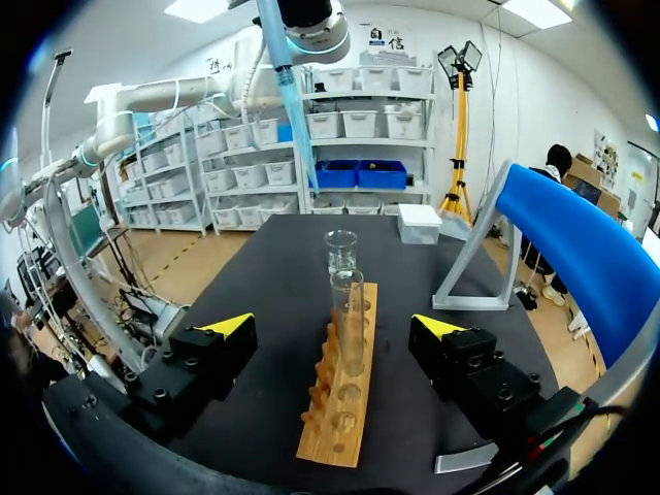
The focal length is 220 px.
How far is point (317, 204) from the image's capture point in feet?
7.015

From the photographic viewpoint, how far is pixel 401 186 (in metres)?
1.722

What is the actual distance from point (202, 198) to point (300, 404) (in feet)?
9.436

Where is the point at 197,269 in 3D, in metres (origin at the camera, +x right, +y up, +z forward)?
(-1.312, -0.273, 1.778)

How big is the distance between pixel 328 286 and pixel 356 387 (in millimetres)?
266

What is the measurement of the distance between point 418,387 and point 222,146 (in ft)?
7.681

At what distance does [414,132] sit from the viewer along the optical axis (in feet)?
5.024

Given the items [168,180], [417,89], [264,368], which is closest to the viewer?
[264,368]

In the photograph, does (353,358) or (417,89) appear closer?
(353,358)

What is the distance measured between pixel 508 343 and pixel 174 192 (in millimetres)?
3283

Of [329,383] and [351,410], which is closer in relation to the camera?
[351,410]

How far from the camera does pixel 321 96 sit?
1495 millimetres

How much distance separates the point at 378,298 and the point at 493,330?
22.9cm

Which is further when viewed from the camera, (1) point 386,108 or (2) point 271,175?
(2) point 271,175

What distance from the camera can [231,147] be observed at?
186.3 cm

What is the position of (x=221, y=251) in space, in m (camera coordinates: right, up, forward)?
(-1.185, -0.104, 2.062)

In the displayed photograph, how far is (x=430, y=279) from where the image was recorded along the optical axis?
42.2 centimetres

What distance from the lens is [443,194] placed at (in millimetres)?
2183

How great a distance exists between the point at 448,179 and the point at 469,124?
2.304 feet

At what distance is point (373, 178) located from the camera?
172.4 cm

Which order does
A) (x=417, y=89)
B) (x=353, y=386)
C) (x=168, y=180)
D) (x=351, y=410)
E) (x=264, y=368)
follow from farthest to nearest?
(x=168, y=180), (x=417, y=89), (x=264, y=368), (x=353, y=386), (x=351, y=410)

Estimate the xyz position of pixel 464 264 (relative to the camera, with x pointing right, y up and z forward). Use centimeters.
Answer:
(20.7, -3.7, 30.1)

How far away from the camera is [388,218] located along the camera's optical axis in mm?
703
